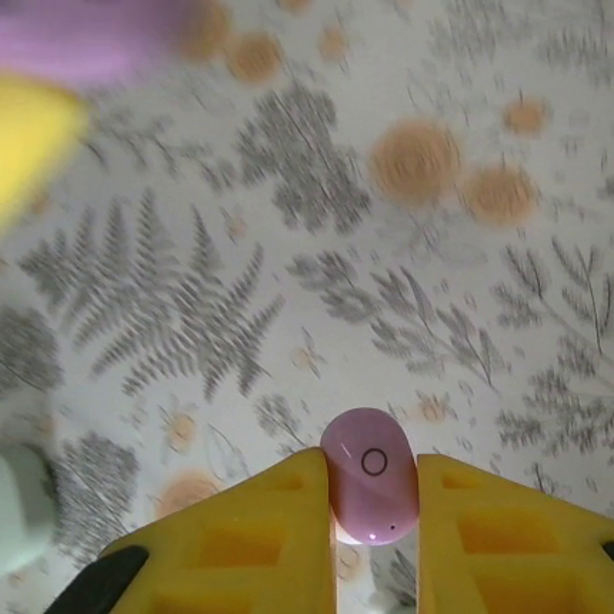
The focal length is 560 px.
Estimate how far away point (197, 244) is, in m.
0.28
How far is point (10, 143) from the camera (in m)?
0.09
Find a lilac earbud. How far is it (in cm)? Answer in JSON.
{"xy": [364, 443], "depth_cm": 8.8}
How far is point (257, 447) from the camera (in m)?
0.26
